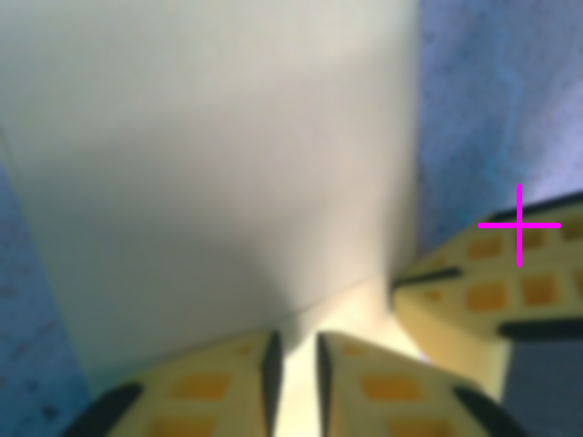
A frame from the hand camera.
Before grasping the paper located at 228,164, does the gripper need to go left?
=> Yes.
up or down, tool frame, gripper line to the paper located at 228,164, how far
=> Up by 48 millimeters.
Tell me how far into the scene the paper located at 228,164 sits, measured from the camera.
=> 77 millimeters.
